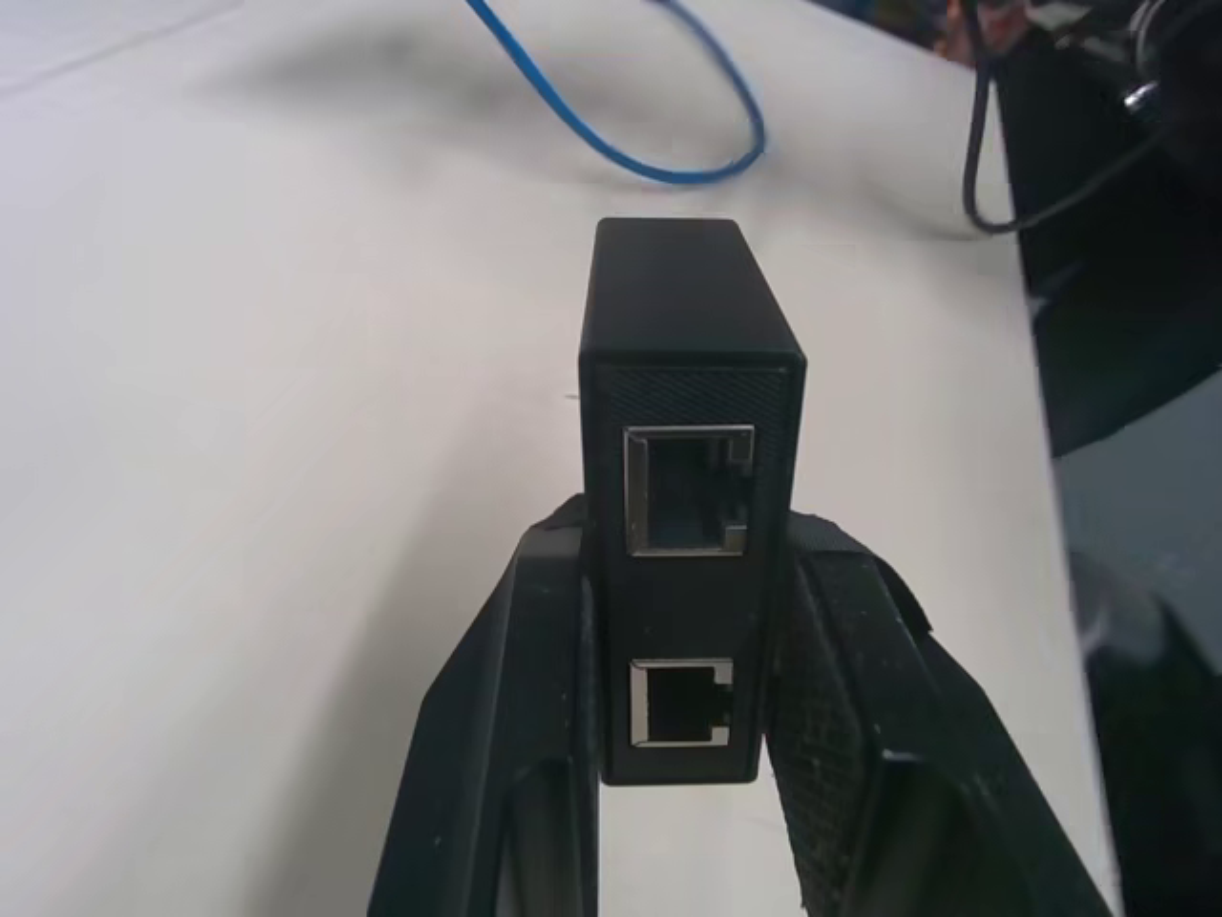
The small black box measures 0.019 metres across.
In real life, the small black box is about 0.073 metres long.
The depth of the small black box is 0.071 metres.
